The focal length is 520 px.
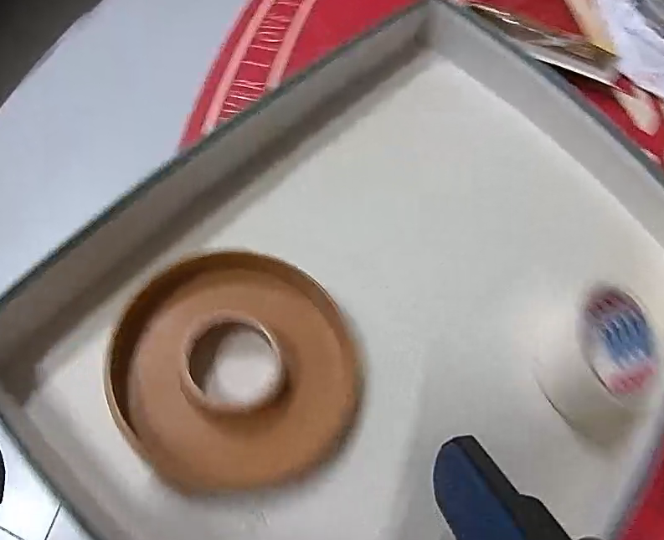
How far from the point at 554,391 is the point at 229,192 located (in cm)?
15.3

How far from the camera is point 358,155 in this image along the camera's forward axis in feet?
0.75

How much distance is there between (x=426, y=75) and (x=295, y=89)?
0.10 meters

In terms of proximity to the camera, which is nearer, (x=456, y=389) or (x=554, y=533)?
(x=554, y=533)

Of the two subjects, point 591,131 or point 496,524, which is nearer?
point 496,524

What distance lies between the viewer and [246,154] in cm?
20.6

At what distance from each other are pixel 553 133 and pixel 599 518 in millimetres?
193

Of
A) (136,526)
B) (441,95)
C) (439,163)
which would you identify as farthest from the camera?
(441,95)

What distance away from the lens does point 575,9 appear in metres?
0.31

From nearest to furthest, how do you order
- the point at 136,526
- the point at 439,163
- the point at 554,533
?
the point at 554,533 < the point at 136,526 < the point at 439,163

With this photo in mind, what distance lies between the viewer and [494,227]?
0.23 m

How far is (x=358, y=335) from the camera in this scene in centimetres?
18.9

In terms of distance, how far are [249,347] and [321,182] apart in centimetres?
7.9

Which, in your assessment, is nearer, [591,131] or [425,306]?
[425,306]

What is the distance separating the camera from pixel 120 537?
0.437 feet

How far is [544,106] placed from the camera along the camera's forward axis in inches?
10.06

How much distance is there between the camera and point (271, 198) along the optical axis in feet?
0.68

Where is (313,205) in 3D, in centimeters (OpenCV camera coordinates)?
(-0.7, -2.6, 21.0)

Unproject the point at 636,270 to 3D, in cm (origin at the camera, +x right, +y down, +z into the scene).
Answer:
(16.3, -0.2, 23.9)

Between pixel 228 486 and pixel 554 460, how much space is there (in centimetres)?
12.8

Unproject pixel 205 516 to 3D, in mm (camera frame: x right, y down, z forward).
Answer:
(-38, 80, 149)

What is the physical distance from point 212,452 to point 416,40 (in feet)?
0.78

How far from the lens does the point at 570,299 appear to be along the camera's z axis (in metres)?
0.22
